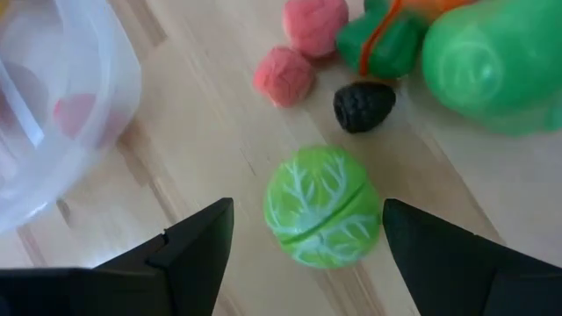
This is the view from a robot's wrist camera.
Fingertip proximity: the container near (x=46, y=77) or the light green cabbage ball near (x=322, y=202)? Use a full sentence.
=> Comparing the container near (x=46, y=77) with the light green cabbage ball near (x=322, y=202), the fingertips are nearer to the light green cabbage ball.
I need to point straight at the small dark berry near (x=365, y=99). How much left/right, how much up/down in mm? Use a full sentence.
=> The in-plane displacement between the gripper axis and the small dark berry near (x=365, y=99) amounts to 24 mm to the right and 39 mm up.
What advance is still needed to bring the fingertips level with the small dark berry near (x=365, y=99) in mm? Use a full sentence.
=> The remaining forward travel before the fingers are even with the small dark berry near (x=365, y=99) is 25 mm.
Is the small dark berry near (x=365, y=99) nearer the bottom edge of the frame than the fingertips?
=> No.
